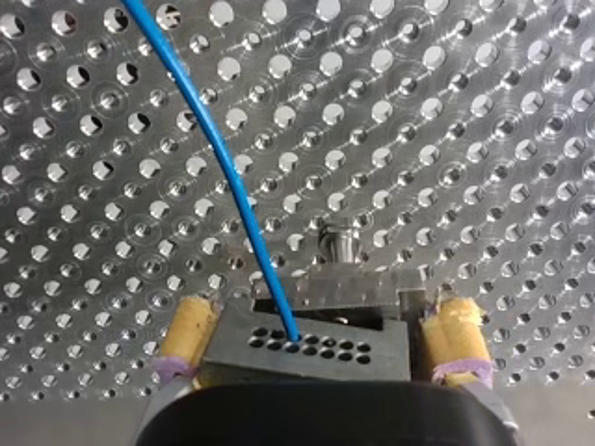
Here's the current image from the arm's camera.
- Would you say point x=512, y=62 lies more than 50 cm from where the camera is? True or false?
- false
- Checking: how far is point x=309, y=84 from my camera right now? Tell me briefly.
- The camera is 23.3 cm from point x=309, y=84.
- From where this photo was taken, how far away is point x=198, y=214? Tell me briefly.
- Its depth is about 26.6 cm.
- For the log: distance between point x=58, y=26 and point x=536, y=275? Tell me briefly.
- Approximately 24.0 cm.
- Assess if point x=97, y=380 is at a larger distance from the camera than point x=536, y=275. True or false?
- true
- Camera distance of point x=49, y=51? Tell me briefly.
- About 23.3 cm.
- the depth at point x=58, y=26? Tell me briefly.
- Roughly 22.9 cm.
- Could you tell me how far apart point x=97, y=380 and point x=309, y=84 really are? Tell me briefly.
- Straight line: 20.5 cm.
